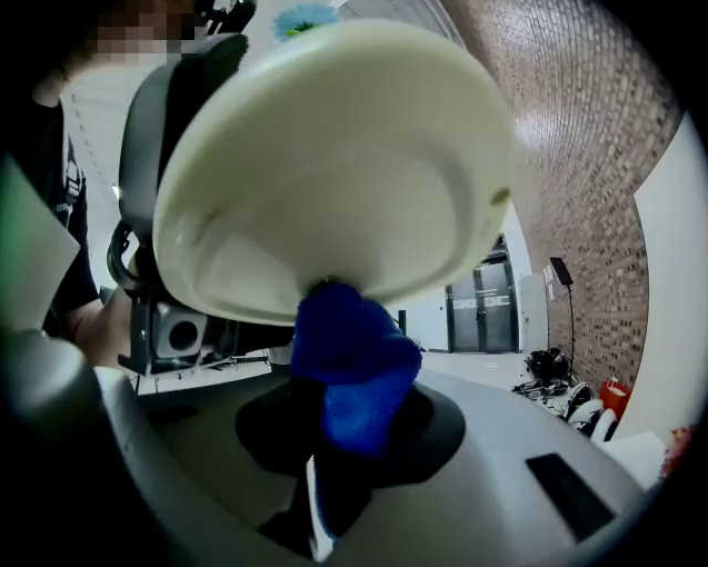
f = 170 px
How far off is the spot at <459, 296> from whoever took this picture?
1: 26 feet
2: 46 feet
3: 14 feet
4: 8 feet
3
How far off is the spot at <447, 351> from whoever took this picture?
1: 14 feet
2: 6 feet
1
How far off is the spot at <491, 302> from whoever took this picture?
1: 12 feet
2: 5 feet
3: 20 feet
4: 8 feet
1
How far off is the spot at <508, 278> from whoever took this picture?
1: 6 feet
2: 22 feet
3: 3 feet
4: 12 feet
4
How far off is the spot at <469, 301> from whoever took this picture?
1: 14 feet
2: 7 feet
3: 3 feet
1
